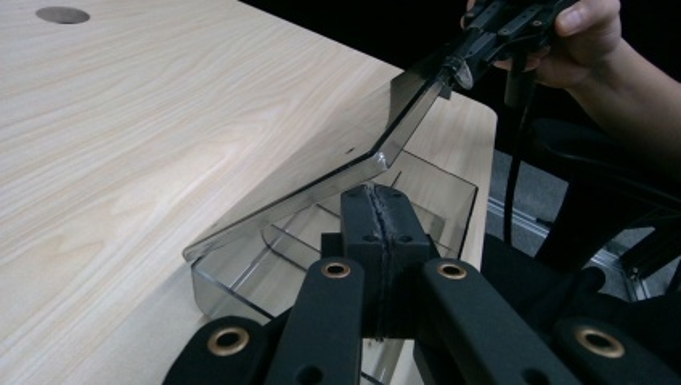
| distance camera to the surface at (143, 172) (inches) | 10.4 |
| deeper object, the surface at (660, 318) vs the surface at (505, 287) | surface at (505, 287) |
| distance the surface at (26, 117) to the surface at (224, 188) (inches) | 6.5 |
| Euclidean the surface at (85, 93)–the surface at (143, 172) (inches) | 4.7 |
| farther target (the surface at (537, 241), the surface at (26, 117)) | surface at (537, 241) |
| range to the surface at (85, 93) (inches) | 12.2 |
